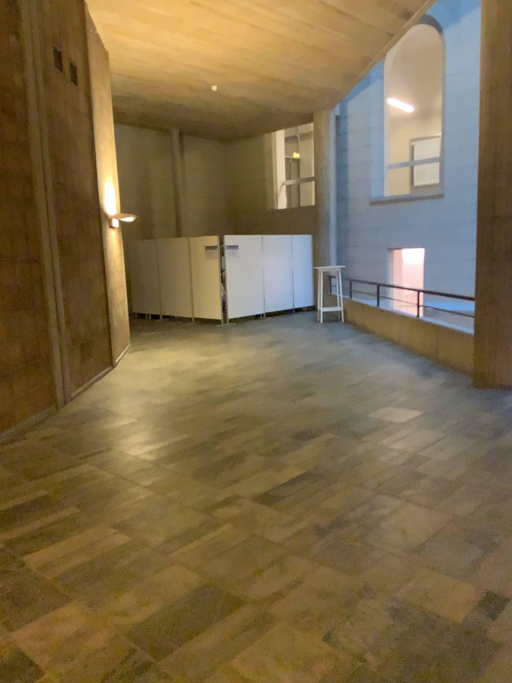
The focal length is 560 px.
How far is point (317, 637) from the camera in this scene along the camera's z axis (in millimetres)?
2250

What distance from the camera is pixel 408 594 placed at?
250 centimetres

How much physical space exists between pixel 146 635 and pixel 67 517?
1255 mm

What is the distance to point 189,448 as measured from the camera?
4.50m

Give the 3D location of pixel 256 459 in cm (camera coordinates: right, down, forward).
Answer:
(1, 94, 423)

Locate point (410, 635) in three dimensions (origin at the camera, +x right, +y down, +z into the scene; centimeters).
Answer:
(62, 120, 225)

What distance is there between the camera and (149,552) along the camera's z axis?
292 centimetres

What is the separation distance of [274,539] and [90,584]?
0.96 metres

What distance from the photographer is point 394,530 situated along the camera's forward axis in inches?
120

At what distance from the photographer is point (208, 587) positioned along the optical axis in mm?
2613

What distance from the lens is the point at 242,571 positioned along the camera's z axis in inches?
108

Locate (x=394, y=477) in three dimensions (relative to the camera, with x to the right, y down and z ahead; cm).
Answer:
(93, 96, 376)

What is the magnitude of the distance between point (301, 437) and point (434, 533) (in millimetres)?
1757

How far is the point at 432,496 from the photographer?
3.45 metres

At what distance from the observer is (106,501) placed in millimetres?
3545

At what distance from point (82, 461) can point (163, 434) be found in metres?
0.79
